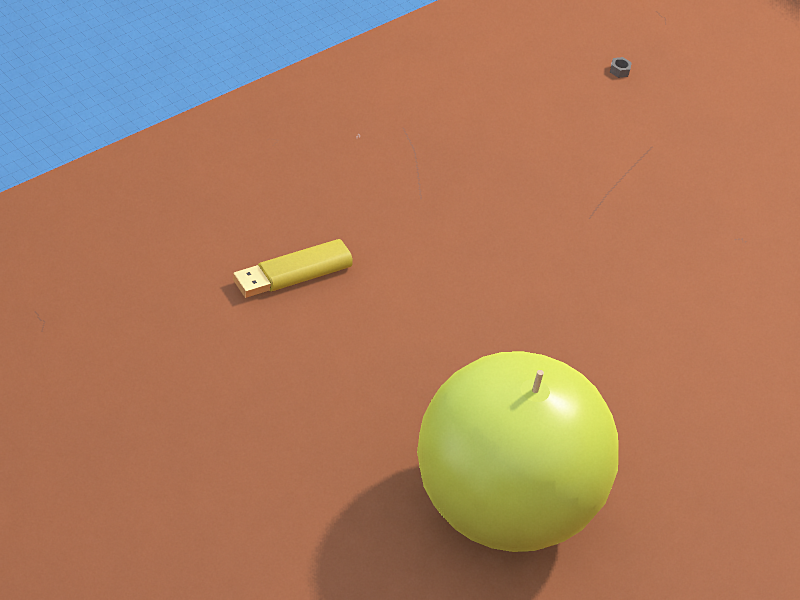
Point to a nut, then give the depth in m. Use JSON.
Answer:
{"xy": [620, 67], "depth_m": 0.952}

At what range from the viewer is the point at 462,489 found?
2.277ft

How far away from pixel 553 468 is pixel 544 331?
140mm

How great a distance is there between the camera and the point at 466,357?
31.52 inches

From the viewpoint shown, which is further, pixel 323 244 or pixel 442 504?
pixel 323 244

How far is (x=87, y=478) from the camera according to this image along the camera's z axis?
0.730m

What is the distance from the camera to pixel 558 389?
70.0 centimetres

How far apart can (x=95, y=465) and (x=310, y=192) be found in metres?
0.184

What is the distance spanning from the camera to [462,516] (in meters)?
0.701

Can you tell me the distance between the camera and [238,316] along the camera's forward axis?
31.46 inches

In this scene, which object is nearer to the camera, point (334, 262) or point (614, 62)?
point (334, 262)

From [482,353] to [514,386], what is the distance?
10.6cm

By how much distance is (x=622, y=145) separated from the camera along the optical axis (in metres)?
0.910

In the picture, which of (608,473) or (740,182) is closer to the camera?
(608,473)

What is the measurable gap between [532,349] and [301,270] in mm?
105

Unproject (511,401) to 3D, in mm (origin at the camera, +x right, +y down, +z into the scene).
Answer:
(41, 37, 693)

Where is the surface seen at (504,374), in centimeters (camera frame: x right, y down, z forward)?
(3.9, 2.8, 70.3)

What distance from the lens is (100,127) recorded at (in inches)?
78.50
